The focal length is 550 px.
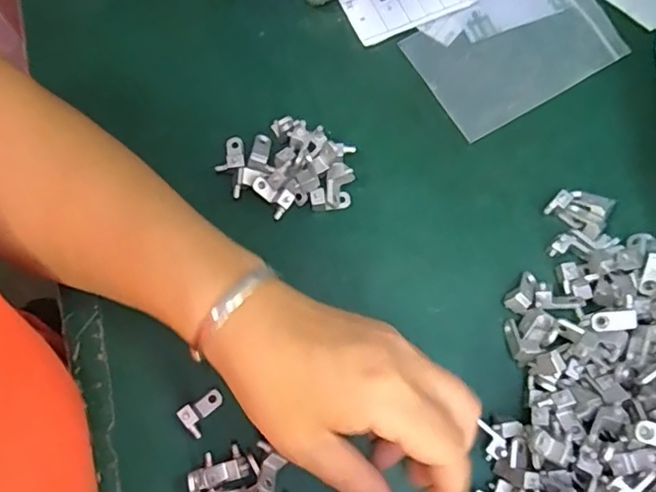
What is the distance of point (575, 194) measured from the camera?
0.32 m

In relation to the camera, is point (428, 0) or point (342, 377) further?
point (428, 0)

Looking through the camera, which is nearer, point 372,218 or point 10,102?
point 10,102

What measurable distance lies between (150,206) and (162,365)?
9.1 cm

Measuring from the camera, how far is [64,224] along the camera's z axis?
0.25m

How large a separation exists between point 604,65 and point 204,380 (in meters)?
0.30

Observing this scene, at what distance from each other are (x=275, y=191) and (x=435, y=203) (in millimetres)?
93

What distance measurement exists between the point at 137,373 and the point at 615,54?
0.34 metres

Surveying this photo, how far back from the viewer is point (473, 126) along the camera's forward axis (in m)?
0.34

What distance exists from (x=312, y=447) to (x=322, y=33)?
257 millimetres

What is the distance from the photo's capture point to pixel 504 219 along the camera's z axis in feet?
1.06

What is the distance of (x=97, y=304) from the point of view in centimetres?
30.2

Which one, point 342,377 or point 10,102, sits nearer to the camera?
point 342,377

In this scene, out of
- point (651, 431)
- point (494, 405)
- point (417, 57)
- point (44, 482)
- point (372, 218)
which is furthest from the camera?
point (417, 57)

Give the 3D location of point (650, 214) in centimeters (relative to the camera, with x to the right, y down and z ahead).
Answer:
(18.6, -1.7, 32.5)

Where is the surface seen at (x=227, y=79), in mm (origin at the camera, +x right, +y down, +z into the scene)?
(-63, -102, 345)

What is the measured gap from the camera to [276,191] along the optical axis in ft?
1.04

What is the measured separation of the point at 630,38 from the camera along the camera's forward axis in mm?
360

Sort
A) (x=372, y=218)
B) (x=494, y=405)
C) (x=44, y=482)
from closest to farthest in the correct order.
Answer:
(x=44, y=482) → (x=494, y=405) → (x=372, y=218)

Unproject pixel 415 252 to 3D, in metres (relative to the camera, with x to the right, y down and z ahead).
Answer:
(0.049, 0.004, 0.312)

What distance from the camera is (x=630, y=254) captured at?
0.30 meters

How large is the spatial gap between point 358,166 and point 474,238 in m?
0.08

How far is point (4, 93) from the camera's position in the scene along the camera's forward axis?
25.7 centimetres
